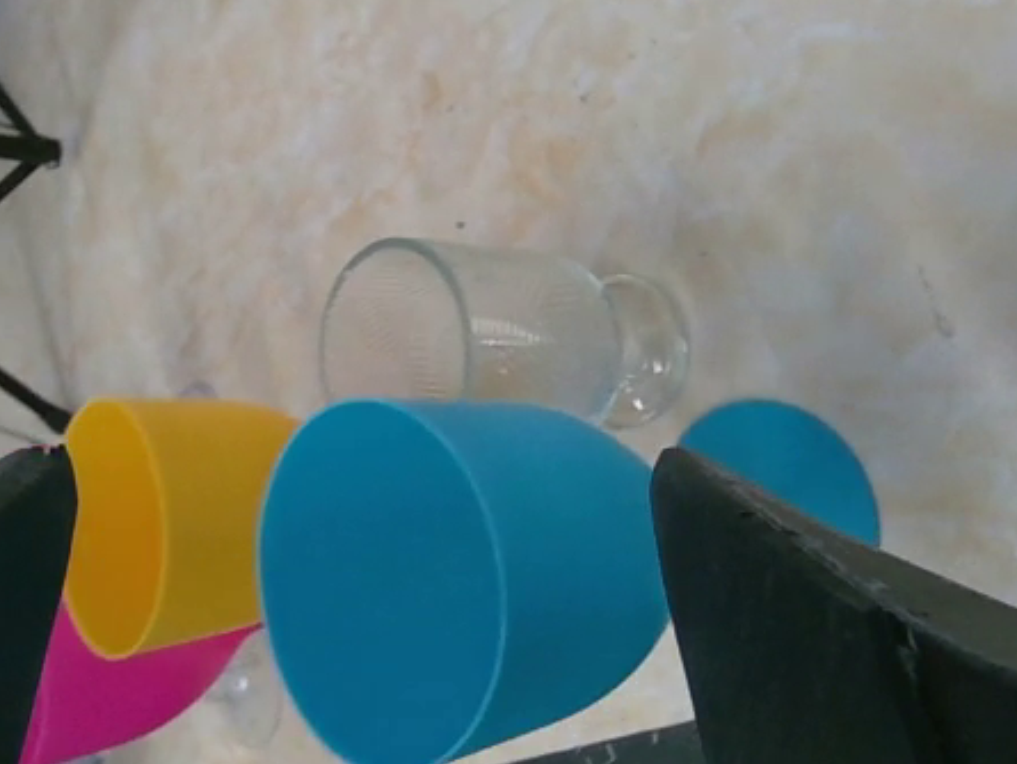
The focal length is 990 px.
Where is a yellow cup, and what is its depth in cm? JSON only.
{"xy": [174, 458], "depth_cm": 29.6}
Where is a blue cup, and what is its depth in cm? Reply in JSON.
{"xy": [382, 625], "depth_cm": 24.4}
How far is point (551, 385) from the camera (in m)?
0.287
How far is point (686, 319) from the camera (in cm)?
34.4
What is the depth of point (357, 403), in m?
0.221
